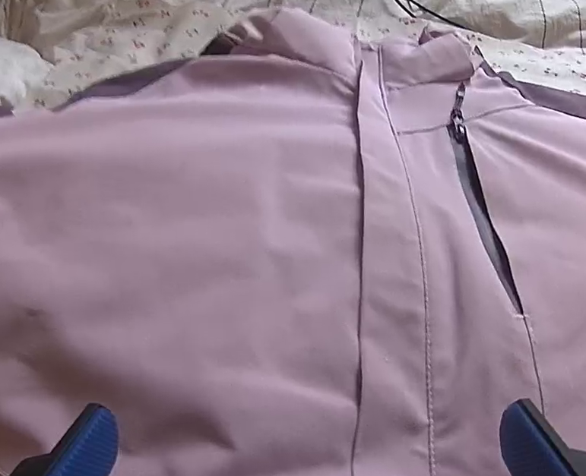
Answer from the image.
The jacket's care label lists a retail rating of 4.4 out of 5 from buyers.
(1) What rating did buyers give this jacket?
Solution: Buyers gave the jacket a rating of 4.4 out of 5.
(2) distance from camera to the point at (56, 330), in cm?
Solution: 13
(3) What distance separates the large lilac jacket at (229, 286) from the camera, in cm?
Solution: 16
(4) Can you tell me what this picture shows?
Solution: A jacket is laid out flat on patterned fabric, with the tips of two gripper fingers visible at the bottom corners.
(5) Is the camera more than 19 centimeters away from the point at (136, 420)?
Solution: nope
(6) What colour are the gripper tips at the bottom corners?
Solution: Dark blue
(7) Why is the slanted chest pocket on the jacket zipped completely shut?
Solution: It isn't; the slanted chest pocket is open, with its zip pull up at the top.
